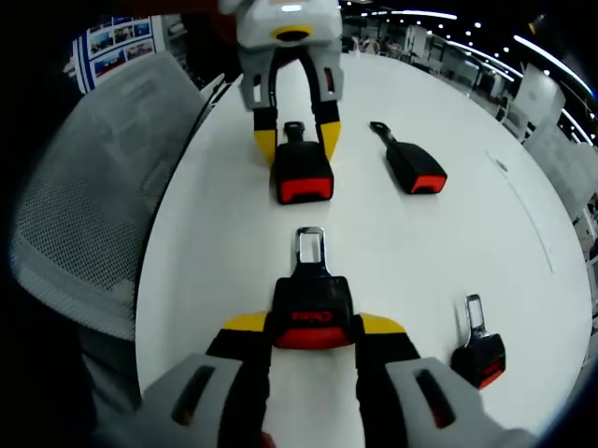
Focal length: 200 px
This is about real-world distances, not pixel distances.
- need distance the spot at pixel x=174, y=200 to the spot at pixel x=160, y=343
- 15.1 cm
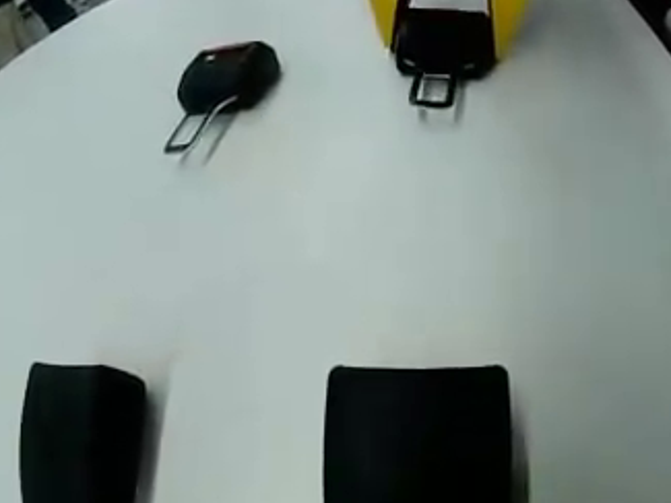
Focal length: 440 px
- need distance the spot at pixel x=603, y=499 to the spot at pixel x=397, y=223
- 12.5 cm
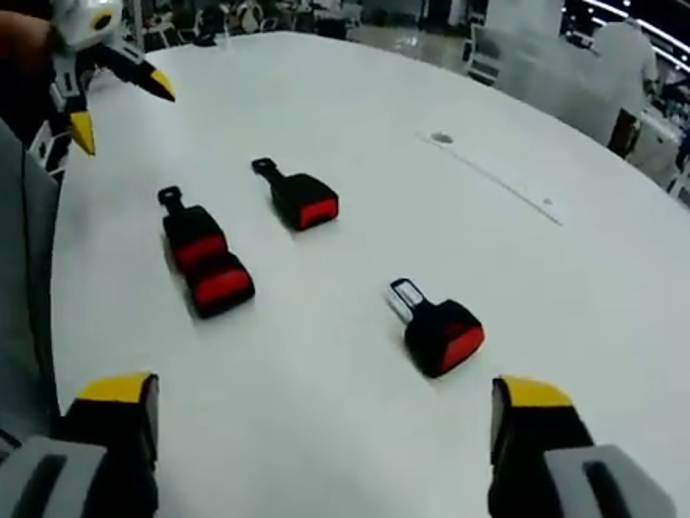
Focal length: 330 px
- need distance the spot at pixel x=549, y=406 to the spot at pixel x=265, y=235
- 28.7 cm
